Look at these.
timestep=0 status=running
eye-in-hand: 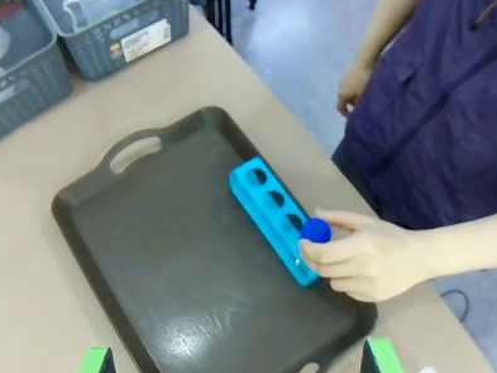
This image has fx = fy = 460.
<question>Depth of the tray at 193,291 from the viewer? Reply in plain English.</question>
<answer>The depth is 22.6 in.</answer>
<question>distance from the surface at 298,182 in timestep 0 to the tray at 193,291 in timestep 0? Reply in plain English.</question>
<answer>roughly 8.3 in</answer>
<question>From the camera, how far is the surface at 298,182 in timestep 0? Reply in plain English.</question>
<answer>Close to 25.4 in.</answer>
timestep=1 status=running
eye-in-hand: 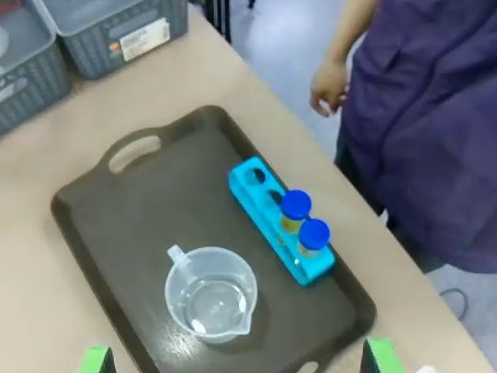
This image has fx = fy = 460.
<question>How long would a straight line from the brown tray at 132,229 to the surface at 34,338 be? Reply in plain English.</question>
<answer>approx 7.9 in</answer>
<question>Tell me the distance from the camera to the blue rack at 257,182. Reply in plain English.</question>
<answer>Somewhere near 23.7 in.</answer>
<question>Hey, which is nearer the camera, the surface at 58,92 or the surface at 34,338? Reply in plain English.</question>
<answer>The surface at 34,338, I think.</answer>
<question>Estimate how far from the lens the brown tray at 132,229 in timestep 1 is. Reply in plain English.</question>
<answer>Roughly 24.0 in from the viewpoint.</answer>
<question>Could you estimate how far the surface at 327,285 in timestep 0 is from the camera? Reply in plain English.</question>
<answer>I'd say 22.8 in.</answer>
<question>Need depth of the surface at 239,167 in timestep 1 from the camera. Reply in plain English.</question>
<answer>Approximately 23.2 in.</answer>
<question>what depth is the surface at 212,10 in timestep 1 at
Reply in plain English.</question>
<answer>I'd estimate 59.7 in.</answer>
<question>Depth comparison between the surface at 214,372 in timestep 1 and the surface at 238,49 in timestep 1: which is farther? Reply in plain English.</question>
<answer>The surface at 238,49 in timestep 1 is the more distant one.</answer>
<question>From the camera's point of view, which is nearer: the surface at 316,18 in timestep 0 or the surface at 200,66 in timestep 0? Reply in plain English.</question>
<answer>The surface at 200,66 in timestep 0 sits closer.</answer>
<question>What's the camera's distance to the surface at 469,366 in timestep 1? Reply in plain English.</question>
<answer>About 21.1 in from the camera.</answer>
